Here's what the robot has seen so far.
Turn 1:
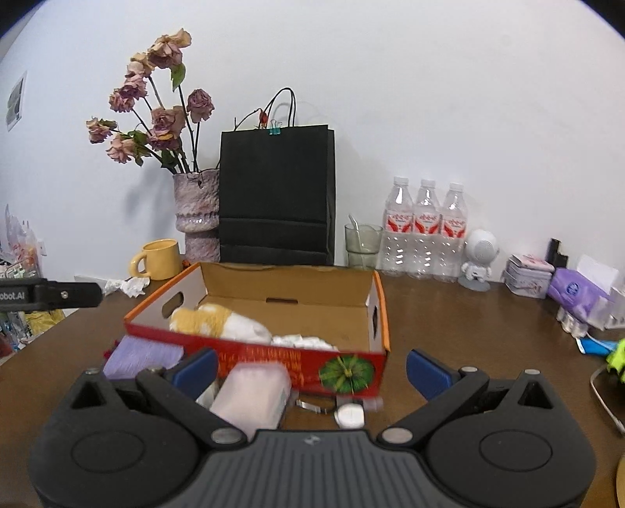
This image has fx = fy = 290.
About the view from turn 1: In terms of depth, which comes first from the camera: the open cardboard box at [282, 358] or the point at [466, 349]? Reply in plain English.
Going with the open cardboard box at [282, 358].
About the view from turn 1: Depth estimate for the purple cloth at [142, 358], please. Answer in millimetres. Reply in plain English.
About 288 millimetres.
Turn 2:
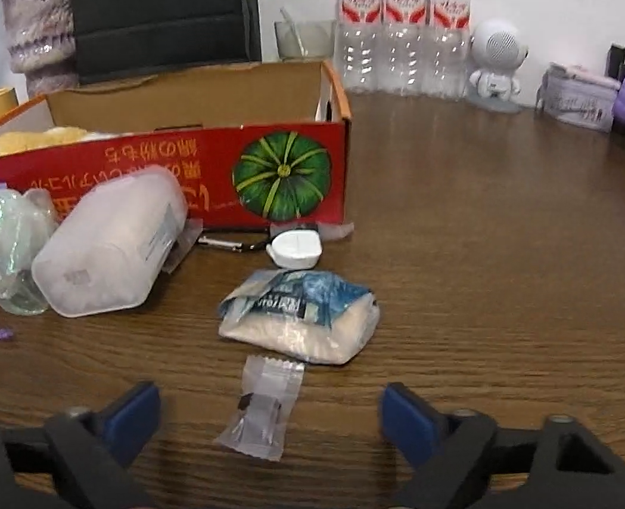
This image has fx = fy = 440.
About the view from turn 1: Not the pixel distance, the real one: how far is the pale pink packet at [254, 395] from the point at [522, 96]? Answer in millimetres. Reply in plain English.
About 803 millimetres apart.
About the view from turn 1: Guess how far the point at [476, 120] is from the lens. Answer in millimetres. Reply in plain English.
Estimated at 514 millimetres.
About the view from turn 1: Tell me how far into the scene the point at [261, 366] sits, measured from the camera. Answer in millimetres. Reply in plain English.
Depth: 294 millimetres.
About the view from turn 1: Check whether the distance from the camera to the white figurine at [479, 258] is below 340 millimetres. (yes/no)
no
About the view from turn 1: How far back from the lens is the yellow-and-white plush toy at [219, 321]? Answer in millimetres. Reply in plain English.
The yellow-and-white plush toy at [219, 321] sits about 366 millimetres away.
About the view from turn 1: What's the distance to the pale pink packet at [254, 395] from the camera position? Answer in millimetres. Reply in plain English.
Estimated at 257 millimetres.
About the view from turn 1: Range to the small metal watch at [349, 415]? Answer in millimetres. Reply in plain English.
Depth: 275 millimetres.
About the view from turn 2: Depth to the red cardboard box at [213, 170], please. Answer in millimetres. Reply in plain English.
I'd estimate 259 millimetres.
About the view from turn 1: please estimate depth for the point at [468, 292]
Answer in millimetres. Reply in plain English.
It's about 573 millimetres away.
